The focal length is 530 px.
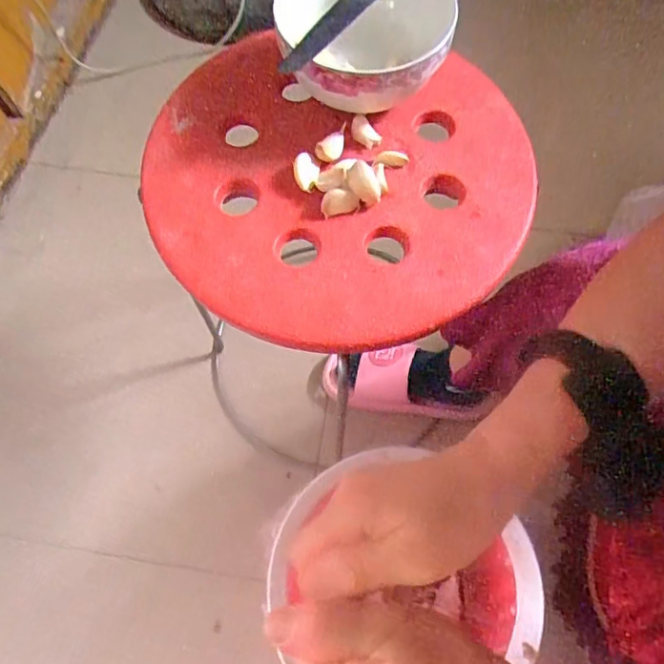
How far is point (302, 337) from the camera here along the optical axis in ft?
1.170

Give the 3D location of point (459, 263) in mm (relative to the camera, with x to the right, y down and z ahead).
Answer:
(91, -49, 380)

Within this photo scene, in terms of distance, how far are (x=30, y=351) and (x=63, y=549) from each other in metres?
0.316

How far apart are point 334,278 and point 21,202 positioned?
0.803 m

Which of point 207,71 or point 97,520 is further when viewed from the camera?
point 97,520

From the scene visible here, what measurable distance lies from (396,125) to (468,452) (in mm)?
273

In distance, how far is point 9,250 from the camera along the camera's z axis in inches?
35.56

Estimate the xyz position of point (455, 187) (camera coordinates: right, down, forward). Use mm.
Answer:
(95, -111, 408)

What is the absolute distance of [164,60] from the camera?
109.8 centimetres

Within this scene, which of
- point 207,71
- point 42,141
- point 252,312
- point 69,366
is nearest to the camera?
point 252,312

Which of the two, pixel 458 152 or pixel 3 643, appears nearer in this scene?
pixel 458 152

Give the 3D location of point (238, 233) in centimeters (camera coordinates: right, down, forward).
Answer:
(-6.9, -7.4, 39.6)

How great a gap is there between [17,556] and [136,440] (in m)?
0.223

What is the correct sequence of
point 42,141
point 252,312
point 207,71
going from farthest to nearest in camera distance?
point 42,141, point 207,71, point 252,312

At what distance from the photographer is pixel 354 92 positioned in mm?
375

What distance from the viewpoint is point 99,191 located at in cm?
94.7

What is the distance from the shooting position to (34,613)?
2.373 feet

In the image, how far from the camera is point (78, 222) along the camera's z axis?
933 mm

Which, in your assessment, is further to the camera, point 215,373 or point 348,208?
point 215,373

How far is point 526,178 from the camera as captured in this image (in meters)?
0.414

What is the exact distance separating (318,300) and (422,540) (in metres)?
0.172

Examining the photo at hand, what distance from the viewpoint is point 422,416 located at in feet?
2.459

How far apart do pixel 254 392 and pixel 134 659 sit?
390 mm
